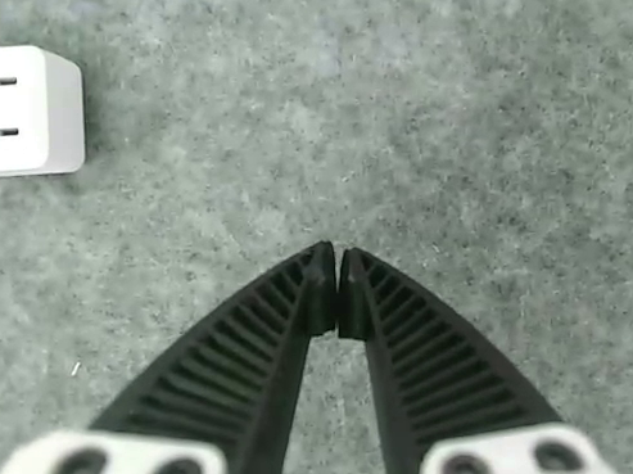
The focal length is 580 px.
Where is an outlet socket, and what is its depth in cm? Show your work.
Pixel: (18, 112)
Endpoints: (18, 47), (23, 175)
Size in the image = sqrt((23 - 18)^2 + (175 - 47)^2) = 128 px
Physical size ≈ 3.0 cm
Distance = focal length * physical size / size in the image = 580 * 3.0 / 128 = 13.6 cm
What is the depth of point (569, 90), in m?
0.162
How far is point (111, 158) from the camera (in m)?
0.157
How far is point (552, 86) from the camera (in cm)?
16.2
